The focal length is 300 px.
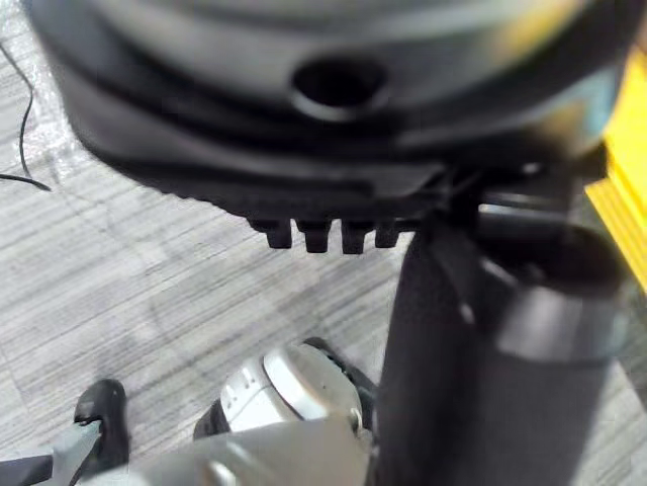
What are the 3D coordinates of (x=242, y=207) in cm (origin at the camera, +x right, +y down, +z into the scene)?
(-2.3, -1.2, 7.2)

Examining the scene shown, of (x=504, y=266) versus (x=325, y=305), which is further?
(x=325, y=305)

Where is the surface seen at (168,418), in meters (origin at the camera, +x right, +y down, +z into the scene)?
(-0.320, 0.302, 0.572)

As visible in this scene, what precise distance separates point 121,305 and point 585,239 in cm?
69.0

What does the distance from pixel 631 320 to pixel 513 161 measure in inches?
34.71

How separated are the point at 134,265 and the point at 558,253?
67.1 centimetres

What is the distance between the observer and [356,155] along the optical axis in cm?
4.6

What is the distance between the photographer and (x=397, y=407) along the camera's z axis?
0.211 ft

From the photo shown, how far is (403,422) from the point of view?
0.062 m

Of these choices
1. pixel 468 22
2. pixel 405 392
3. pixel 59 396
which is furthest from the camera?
pixel 59 396

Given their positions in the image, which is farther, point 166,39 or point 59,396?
point 59,396

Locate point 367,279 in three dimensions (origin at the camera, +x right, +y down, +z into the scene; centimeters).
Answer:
(6.0, 4.2, 60.6)

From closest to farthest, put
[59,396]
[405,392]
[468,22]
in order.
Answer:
[468,22] < [405,392] < [59,396]

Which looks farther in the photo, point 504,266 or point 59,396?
point 59,396

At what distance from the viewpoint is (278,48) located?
3.8 cm

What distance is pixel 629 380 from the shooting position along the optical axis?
66.8 cm

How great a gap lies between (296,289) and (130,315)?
0.313 m

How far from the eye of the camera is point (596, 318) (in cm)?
3.9

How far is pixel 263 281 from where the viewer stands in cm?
58.8

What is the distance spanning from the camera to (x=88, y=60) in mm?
40

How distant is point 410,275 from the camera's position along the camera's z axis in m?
0.065

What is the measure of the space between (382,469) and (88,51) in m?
0.094

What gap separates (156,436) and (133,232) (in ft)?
1.270
